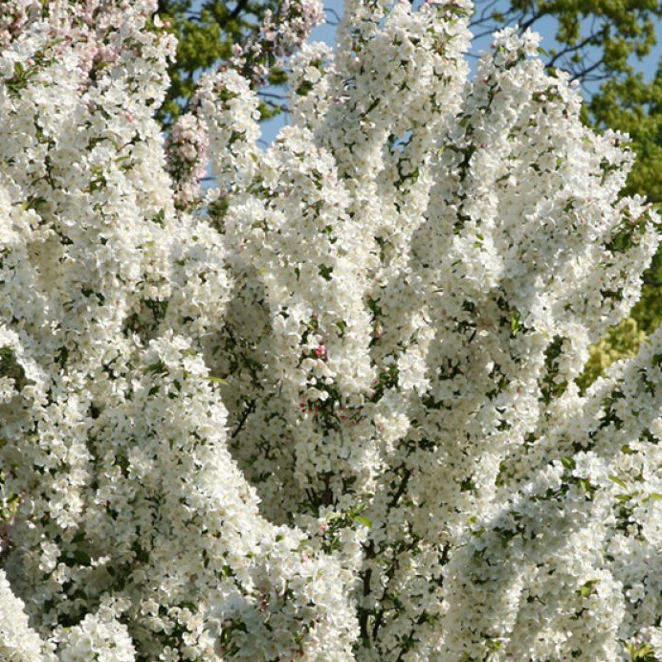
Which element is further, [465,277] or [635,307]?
[635,307]

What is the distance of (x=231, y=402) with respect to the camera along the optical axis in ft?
35.3

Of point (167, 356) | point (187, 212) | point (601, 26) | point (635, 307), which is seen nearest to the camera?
point (167, 356)

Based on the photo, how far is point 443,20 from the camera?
1057cm

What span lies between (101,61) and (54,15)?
772mm

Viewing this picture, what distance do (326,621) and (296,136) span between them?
164 inches

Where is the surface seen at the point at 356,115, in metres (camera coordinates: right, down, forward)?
(0.20, -1.74, 10.65)

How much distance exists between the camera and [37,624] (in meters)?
9.46

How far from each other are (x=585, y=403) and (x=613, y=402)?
1.87ft

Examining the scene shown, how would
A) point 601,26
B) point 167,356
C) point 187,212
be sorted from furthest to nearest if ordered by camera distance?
point 601,26 > point 187,212 > point 167,356

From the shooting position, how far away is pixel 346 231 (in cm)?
957

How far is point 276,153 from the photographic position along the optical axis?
10.6 meters

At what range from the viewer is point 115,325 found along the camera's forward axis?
30.9 ft

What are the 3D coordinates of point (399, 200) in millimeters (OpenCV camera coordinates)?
(588, -1123, 11372)

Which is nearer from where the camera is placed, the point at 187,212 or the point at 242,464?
the point at 242,464

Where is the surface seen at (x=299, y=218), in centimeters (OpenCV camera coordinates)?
(-22, -81, 957)

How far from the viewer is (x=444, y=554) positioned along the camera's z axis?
32.9ft

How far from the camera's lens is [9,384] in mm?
8831

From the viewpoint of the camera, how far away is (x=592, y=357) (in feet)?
76.0

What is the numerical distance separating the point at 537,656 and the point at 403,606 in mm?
1118

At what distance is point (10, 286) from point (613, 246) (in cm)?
450

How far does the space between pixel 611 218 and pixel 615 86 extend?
27387 mm

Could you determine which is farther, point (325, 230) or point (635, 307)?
point (635, 307)
